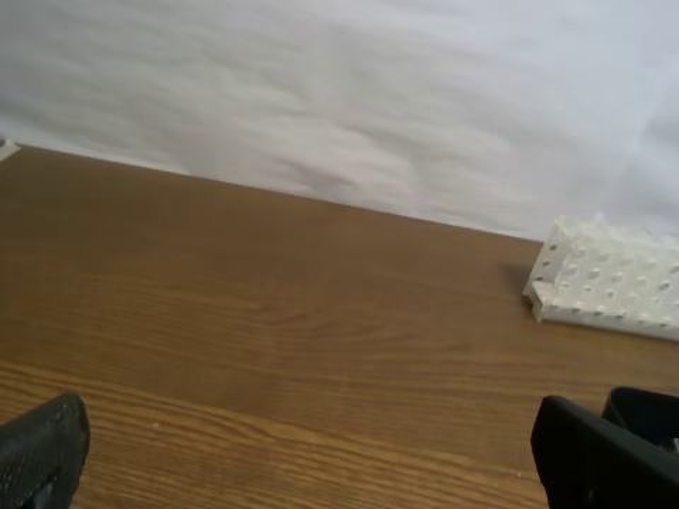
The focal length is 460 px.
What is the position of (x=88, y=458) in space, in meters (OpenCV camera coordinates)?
(-0.147, 0.120, 0.256)

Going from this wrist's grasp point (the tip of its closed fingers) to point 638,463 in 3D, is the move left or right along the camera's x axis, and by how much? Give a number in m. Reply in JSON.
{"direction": "right", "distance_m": 0.051}

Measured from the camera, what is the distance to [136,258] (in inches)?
17.30

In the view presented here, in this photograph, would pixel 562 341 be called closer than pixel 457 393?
No

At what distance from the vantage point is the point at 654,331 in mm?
469

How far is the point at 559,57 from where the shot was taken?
53.0 centimetres

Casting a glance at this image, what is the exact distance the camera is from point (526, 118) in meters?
0.56

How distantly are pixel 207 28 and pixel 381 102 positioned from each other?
227 mm

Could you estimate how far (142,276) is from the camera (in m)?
0.42

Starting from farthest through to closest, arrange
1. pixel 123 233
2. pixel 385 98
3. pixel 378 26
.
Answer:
pixel 385 98, pixel 378 26, pixel 123 233

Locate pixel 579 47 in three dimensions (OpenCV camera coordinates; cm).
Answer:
(26.5, -23.0, 52.5)

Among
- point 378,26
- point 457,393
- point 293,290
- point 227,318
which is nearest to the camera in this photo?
point 457,393

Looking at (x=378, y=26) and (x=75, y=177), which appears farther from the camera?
(x=75, y=177)

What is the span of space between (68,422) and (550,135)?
600mm

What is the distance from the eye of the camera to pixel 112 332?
34.7cm

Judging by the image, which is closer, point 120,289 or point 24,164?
point 120,289

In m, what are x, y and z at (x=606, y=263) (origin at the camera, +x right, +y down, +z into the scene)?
(0.247, 0.009, 0.441)

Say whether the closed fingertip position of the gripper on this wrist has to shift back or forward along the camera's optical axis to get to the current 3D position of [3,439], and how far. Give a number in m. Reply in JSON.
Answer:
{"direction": "back", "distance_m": 0.025}

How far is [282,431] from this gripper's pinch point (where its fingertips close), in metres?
0.22

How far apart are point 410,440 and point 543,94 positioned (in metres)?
0.44

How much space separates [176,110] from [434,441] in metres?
0.50

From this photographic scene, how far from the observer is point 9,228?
44.5 centimetres

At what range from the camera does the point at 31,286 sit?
0.38 m

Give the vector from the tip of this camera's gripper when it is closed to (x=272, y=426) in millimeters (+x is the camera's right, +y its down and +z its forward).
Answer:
(-38, 78, 203)

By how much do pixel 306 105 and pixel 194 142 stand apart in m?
0.16

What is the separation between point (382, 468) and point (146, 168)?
521 millimetres

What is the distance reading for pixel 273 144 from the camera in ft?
1.97
